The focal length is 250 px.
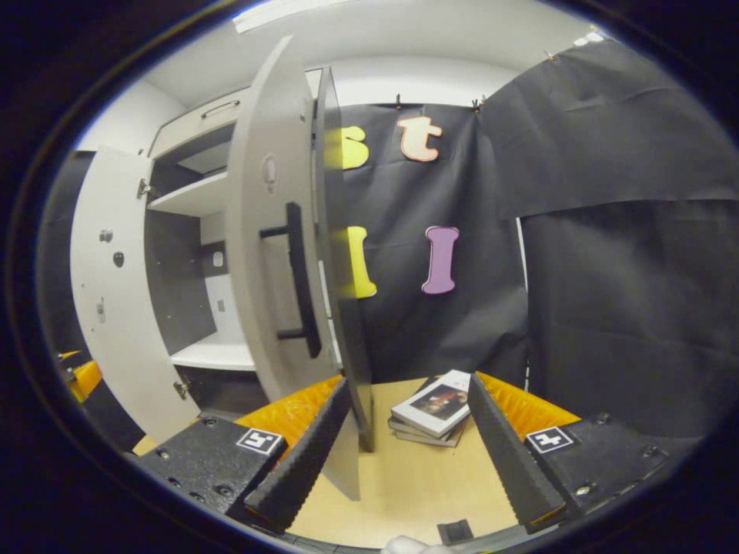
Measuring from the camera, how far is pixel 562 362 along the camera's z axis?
1.894 ft

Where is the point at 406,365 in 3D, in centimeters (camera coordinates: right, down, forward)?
(15.0, 42.5, 97.8)

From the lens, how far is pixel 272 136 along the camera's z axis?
8.04 inches

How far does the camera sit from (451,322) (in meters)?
0.954

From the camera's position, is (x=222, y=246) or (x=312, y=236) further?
(x=222, y=246)

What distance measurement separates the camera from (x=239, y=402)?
0.564 metres

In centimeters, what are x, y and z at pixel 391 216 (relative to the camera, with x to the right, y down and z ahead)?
(8.0, -26.5, 92.5)

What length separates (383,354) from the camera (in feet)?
3.179

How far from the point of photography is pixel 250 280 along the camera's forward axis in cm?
17.0

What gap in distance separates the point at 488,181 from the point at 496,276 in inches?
18.15

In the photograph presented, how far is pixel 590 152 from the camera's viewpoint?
353mm

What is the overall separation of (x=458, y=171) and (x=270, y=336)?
990 millimetres

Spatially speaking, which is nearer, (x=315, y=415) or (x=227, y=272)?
(x=315, y=415)

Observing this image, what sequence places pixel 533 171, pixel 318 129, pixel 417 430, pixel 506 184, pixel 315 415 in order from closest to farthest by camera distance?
pixel 315 415 < pixel 318 129 < pixel 417 430 < pixel 533 171 < pixel 506 184

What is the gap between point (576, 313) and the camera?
529 mm

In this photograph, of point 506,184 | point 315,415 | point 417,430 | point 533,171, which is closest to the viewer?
point 315,415

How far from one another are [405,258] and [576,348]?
0.714m

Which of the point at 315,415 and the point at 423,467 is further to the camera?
the point at 423,467

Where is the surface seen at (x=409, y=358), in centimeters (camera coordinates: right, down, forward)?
(15.9, 39.2, 97.5)

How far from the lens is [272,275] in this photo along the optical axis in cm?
21.4

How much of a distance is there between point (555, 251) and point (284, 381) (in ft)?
2.592

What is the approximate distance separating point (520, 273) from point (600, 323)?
49.2 cm

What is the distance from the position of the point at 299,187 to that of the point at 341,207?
28.5 cm
